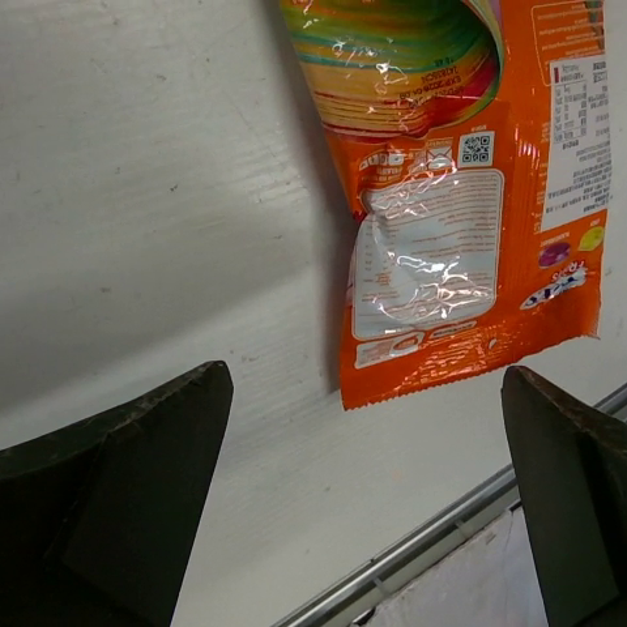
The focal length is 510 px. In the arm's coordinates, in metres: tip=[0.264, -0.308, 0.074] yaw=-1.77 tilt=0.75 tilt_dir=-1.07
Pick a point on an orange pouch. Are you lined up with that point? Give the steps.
Orange pouch: pixel (463, 107)
Going straight down, the gripper lands at: (281, 311)
Offset right in the image ≈ 0.050 m
Offset up in the image ≈ 0.070 m
Image right, in the arm's axes = (cos(yaw), sin(yaw)) = (cos(-1.77), sin(-1.77)) = (-0.198, -0.980)
Image up, in the arm's axes = (-sin(yaw), cos(yaw)) = (0.980, -0.198)
Move = offset right × image right + offset up × image up = 0.050 × (-0.198, -0.980) + 0.070 × (0.980, -0.198) = (0.059, -0.063) m
Target = tip + move = (0.264, -0.308) + (0.059, -0.063) = (0.323, -0.371) m
Length of the move = √(0.059² + (-0.063)²) = 0.086 m
Lined up (within 0.02 m)? 0.086 ≥ 0.02, so no
